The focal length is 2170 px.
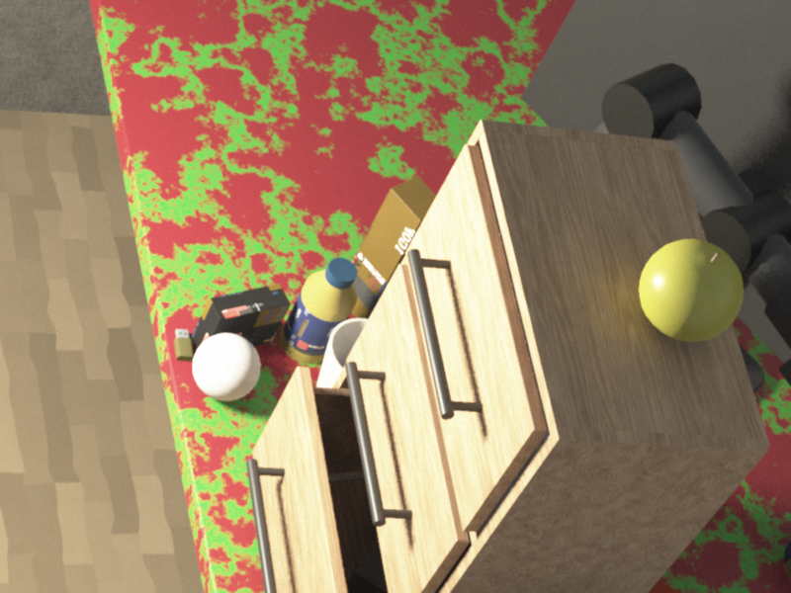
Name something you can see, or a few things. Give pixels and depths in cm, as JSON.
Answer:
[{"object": "ball", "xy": [226, 367], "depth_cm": 210.7}, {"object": "box", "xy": [389, 241], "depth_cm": 219.3}]

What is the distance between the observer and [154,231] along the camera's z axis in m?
2.259

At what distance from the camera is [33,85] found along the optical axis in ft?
11.596

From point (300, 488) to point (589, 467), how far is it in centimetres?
40.4

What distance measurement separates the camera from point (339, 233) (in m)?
2.345

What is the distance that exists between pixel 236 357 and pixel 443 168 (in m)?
0.455

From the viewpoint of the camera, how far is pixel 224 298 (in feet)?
7.039

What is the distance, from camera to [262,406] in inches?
85.36

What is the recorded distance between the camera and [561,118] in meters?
2.364

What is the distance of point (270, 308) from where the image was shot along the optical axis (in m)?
2.159

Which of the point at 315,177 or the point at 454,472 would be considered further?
the point at 315,177

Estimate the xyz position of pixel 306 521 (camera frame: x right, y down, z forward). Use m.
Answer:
(-0.080, 0.202, 1.952)

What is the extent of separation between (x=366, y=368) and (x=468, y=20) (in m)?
0.788

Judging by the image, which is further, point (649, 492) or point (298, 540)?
point (298, 540)

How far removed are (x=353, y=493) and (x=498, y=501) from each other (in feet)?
1.440

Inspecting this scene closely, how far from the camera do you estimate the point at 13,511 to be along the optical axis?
122.51 inches

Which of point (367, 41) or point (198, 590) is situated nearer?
point (367, 41)

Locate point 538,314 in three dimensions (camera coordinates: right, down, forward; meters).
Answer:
(0.110, 0.014, 1.675)
